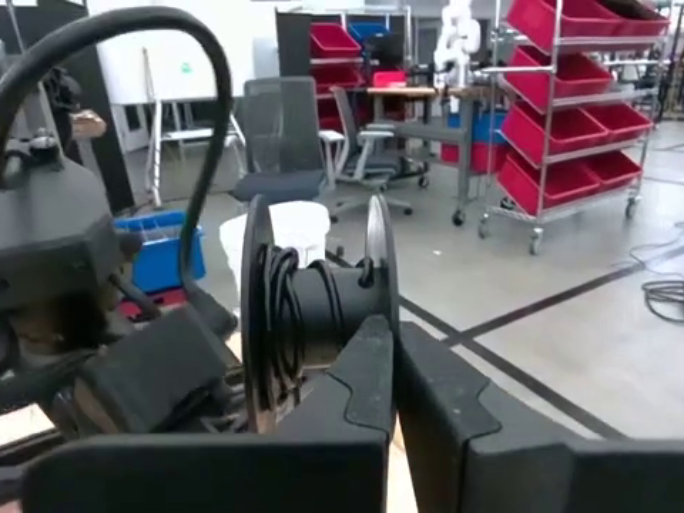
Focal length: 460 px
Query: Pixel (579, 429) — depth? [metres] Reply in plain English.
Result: Pixel (579, 429) has a depth from the camera of 1.57 m.
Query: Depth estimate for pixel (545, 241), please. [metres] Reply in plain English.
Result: The scene depth at pixel (545, 241) is 3.13 m.
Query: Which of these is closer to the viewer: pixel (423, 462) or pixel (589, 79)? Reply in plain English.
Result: Pixel (423, 462) and pixel (589, 79) differ in depth, and the closer of them is pixel (423, 462).
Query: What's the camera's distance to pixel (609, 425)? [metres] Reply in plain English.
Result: The image puts pixel (609, 425) at a depth of 1.57 m.
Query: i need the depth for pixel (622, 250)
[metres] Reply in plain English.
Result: Pixel (622, 250) is at a depth of 2.93 m.
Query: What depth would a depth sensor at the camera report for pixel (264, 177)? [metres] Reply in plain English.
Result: The estimated depth of pixel (264, 177) from the camera is 2.92 m.
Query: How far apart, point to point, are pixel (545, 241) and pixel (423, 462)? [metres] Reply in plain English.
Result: The distance of pixel (545, 241) from pixel (423, 462) is about 3.36 m.
